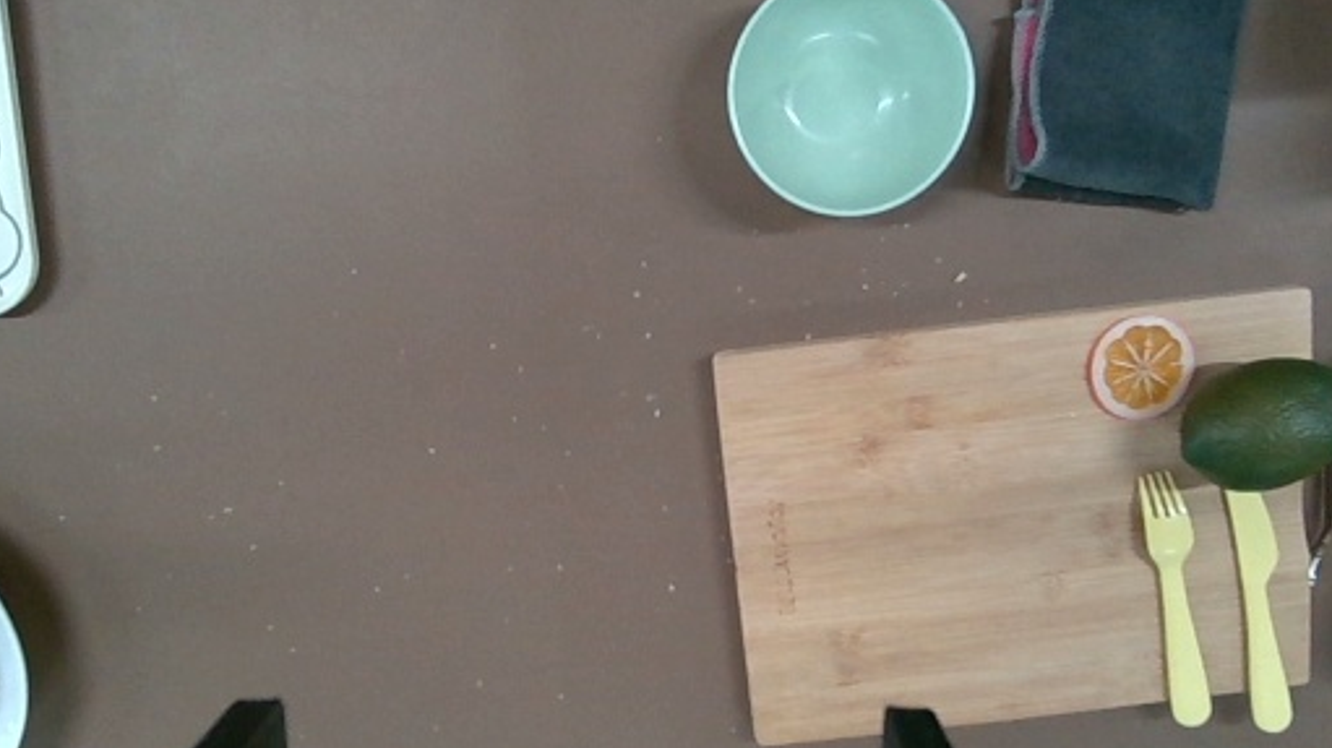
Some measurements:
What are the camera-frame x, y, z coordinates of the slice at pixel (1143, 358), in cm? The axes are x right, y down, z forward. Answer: (26.4, -0.3, 55.0)
